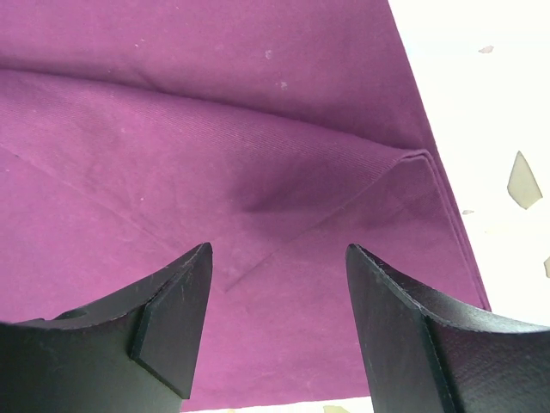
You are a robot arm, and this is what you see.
[request] How much does the wrist need to advance for the fingertips to be even with the fold ridge at (284, 131) in millimetres? Use a full sentence.
[reply] Along where the gripper points, the separation between its tips and the fold ridge at (284, 131) is 45 mm.
[request] What's the horizontal offset of the fold ridge at (284, 131) from the tool tip in this view in millimetres? Use a full sentence.
[reply] Relative to the jaws, the side-to-side position of the fold ridge at (284, 131) is 2 mm right.
